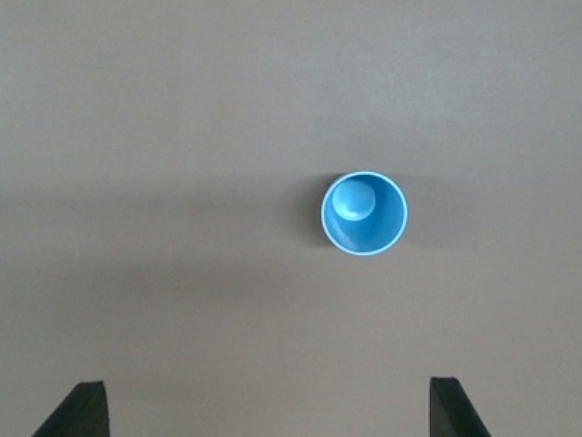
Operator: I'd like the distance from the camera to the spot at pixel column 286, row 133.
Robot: 594 mm
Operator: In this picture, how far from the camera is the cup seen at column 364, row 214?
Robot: 602 mm
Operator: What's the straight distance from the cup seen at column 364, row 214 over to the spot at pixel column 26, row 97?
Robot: 393 mm
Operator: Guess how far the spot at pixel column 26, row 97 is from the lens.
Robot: 597 mm
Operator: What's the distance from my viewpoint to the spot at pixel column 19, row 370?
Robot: 649 mm
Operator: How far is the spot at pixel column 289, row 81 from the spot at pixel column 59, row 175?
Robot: 276 mm
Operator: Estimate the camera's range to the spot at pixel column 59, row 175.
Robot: 610 mm
